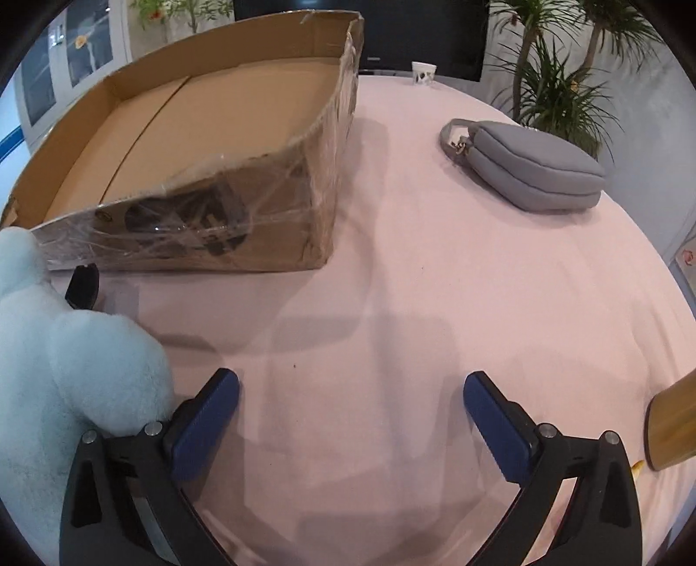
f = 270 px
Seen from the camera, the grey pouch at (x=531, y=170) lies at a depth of 17.0 cm.
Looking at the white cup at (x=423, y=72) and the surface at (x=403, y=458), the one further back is the white cup at (x=423, y=72).
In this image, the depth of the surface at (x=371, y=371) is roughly 12.6 cm.
